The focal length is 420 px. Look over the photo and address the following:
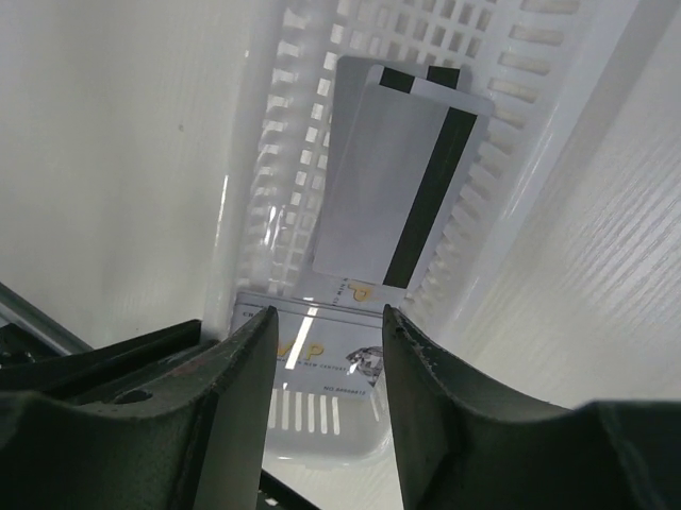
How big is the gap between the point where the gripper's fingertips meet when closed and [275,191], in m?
0.066

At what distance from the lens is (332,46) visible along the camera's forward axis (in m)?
0.171

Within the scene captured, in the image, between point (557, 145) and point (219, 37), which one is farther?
point (219, 37)

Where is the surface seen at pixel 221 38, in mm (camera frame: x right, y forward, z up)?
(-58, 203, 108)

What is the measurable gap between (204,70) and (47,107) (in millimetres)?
130

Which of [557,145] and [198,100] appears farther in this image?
[198,100]

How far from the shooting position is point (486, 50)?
16.0cm

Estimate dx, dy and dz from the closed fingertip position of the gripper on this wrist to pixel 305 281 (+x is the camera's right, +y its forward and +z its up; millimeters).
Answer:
(-14, 67, 9)

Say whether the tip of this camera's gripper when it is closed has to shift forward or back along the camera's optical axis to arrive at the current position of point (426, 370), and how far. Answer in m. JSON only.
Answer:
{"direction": "back", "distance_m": 0.061}

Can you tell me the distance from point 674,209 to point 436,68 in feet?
0.347

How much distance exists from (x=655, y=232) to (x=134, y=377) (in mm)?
204

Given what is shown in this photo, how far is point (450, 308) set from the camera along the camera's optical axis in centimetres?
20.5

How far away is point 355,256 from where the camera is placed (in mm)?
206

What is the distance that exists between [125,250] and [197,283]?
0.062 m

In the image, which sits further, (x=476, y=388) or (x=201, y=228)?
(x=201, y=228)

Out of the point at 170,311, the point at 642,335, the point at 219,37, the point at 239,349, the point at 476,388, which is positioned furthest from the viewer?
the point at 170,311

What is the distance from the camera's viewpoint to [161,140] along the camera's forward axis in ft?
0.786

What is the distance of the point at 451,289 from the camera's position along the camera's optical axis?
200mm

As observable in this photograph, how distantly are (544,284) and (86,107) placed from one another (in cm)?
27.6

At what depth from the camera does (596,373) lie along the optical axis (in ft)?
0.626

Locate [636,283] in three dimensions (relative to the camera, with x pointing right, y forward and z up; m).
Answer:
(0.123, 0.171, -0.010)

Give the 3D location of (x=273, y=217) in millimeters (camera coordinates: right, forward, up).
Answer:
(-31, 193, 19)

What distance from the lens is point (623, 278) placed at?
172 mm

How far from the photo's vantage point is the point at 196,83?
0.217 m

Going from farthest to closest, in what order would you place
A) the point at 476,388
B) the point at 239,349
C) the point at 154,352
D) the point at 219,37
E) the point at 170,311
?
the point at 170,311
the point at 219,37
the point at 154,352
the point at 239,349
the point at 476,388

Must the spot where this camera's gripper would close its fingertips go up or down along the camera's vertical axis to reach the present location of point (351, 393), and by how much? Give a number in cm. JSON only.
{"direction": "down", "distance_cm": 5.9}

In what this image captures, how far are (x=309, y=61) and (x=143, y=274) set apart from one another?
0.196 metres
